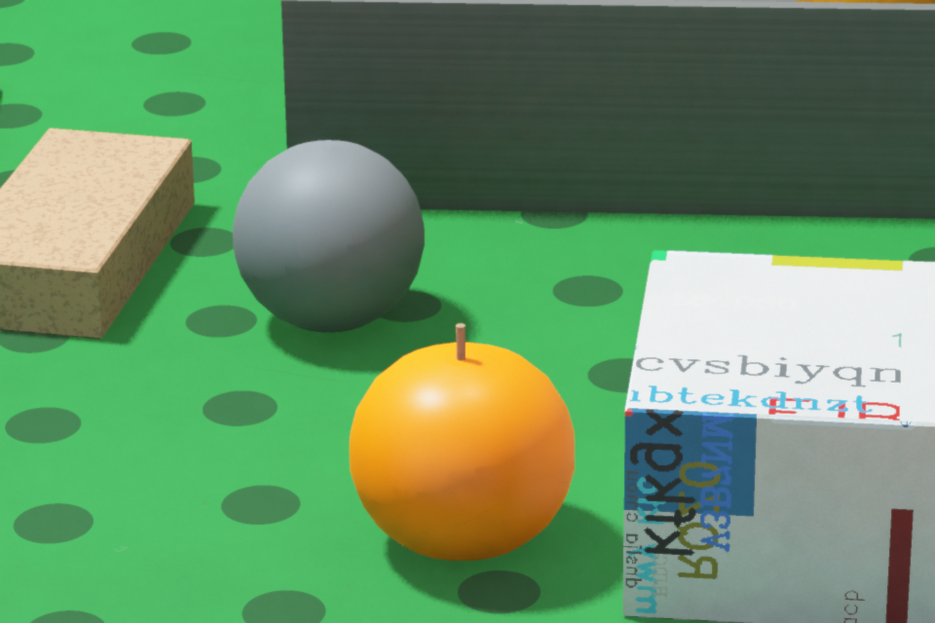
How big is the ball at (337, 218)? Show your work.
True span ≈ 5.9 cm
Endpoints: (286, 321), (371, 151)
Apparent span = sqrt((371 - 286)^2 + (321 - 151)^2) = 190 px
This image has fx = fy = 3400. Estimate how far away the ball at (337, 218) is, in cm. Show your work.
Depth = focal length * true span / apparent span = 3400 * 5.9 / 190 = 105.6 cm
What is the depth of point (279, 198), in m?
1.039
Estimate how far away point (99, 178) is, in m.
1.117
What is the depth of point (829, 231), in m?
1.132
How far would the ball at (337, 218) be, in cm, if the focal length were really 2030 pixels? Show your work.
Depth = focal length * true span / apparent span = 2030 * 5.9 / 190 = 63.0 cm
